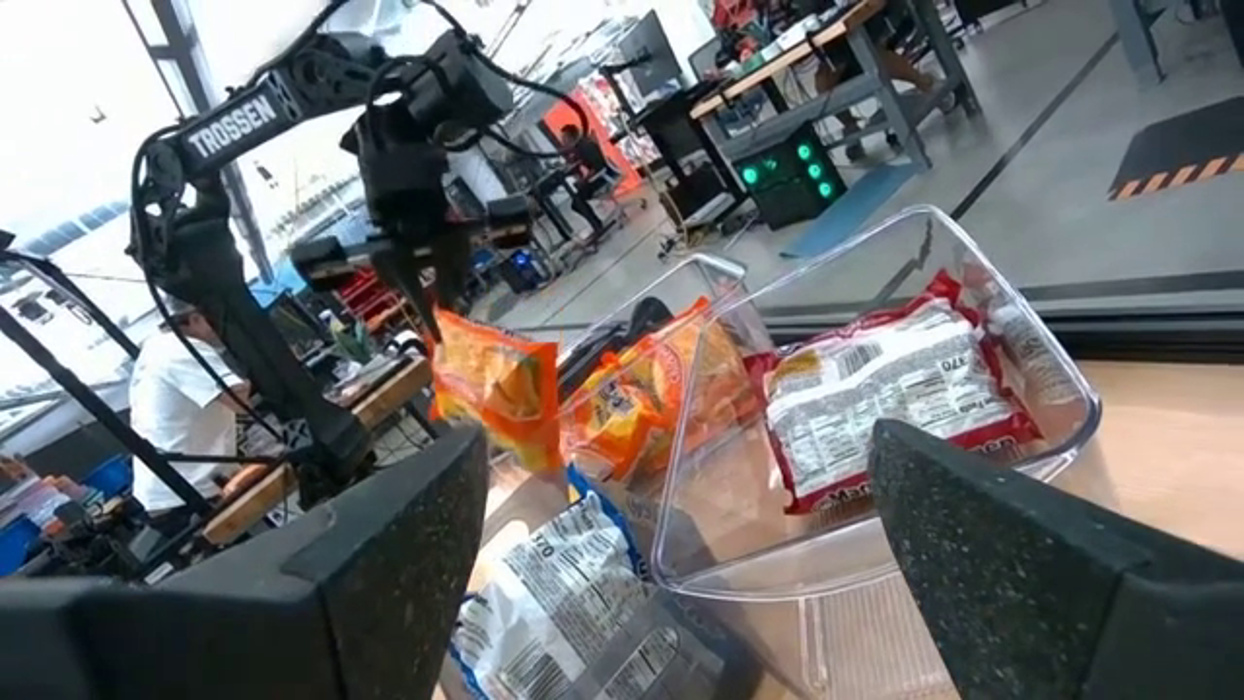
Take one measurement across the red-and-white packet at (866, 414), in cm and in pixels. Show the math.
Physical span ≈ 12.1 cm
Endpoints: (778, 454), (996, 356)
Span in pixels = √((996 − 778)² + (454 − 356)²) = 239 px
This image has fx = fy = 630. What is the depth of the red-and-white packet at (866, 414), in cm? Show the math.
Depth = focal length × physical span / span in pixels = 630 × 12.1 / 239 = 31.9 cm
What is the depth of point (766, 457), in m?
0.368
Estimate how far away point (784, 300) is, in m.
0.464
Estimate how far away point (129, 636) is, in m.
0.037
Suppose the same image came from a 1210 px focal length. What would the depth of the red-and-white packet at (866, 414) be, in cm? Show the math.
Depth = focal length × physical span / span in pixels = 1210 × 12.1 / 239 = 61.3 cm
